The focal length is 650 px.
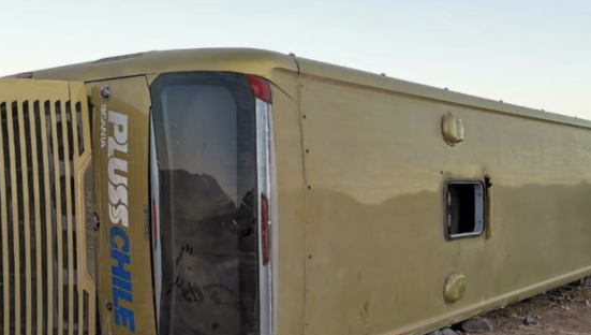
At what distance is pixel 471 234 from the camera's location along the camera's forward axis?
5514 millimetres

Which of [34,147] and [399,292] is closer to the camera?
[34,147]

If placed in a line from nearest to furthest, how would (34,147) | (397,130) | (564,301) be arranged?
(34,147)
(397,130)
(564,301)

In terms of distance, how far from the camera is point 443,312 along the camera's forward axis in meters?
5.26

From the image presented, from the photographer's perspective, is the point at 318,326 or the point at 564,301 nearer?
the point at 318,326

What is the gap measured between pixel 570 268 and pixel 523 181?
1790 millimetres

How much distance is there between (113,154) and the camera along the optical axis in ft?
12.5

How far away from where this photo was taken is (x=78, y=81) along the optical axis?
3.99m

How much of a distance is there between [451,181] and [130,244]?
2670mm

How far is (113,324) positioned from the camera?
12.7 feet

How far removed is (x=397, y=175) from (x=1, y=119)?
2613mm

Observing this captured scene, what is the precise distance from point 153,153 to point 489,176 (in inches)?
128

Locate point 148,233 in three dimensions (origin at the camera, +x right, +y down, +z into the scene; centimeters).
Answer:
(-84, 37, 373)

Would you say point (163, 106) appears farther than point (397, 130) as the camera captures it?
No

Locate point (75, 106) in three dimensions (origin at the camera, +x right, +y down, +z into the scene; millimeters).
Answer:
(-1277, -352, 3788)

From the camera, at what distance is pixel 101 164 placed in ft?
12.6

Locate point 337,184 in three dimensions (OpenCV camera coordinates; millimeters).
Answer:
(265, 105, 4154)

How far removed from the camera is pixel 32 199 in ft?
11.9

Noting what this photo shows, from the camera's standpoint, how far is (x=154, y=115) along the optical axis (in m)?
3.70

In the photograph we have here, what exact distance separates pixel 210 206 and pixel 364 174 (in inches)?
46.6

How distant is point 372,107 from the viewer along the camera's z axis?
4.49 m

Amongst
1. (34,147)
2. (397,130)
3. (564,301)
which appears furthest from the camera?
(564,301)

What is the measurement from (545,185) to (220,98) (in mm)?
4385
